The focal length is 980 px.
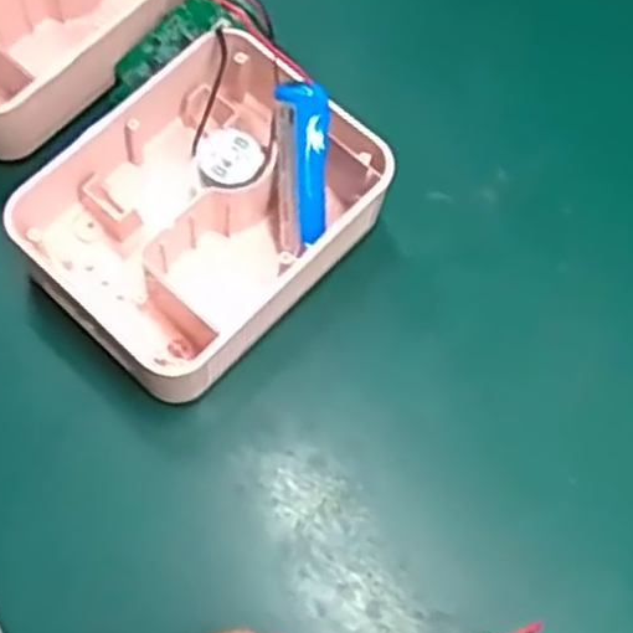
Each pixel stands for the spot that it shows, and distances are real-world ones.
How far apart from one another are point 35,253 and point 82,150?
46 millimetres

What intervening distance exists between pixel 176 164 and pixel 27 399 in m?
0.117

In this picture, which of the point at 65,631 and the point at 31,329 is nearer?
the point at 65,631

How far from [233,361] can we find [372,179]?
89 mm

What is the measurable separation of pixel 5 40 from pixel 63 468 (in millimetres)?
189

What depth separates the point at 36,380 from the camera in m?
0.382

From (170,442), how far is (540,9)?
0.930ft

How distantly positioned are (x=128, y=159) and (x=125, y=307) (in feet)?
0.215

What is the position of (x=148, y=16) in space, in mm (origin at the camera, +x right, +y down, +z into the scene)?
(-71, -126, 404)

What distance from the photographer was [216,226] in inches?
15.58

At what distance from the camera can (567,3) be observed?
48.9 centimetres

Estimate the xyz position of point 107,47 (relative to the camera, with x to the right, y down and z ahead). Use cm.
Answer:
(-8.7, -11.2, 40.0)

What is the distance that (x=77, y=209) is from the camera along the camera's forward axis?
15.43 inches

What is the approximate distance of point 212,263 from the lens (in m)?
0.398

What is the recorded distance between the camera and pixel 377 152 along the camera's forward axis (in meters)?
0.383

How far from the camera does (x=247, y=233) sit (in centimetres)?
40.2

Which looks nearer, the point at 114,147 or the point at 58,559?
the point at 58,559

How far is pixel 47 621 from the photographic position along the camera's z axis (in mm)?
346

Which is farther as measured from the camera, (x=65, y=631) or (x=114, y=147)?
(x=114, y=147)

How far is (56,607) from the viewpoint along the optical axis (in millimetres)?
348

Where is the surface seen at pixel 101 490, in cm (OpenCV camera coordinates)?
(-8.1, 6.6, 36.7)
